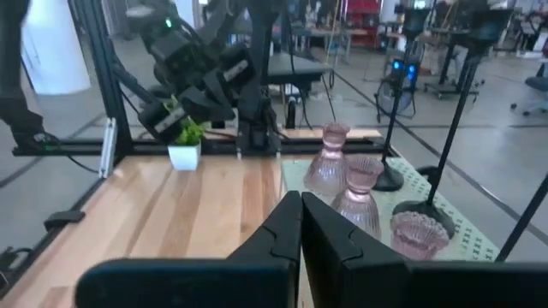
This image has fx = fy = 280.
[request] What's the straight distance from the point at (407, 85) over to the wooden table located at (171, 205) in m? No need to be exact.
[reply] 3.7 m
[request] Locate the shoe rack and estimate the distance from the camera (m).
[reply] no shoe rack visible
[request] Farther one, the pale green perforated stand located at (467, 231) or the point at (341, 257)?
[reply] the pale green perforated stand located at (467, 231)
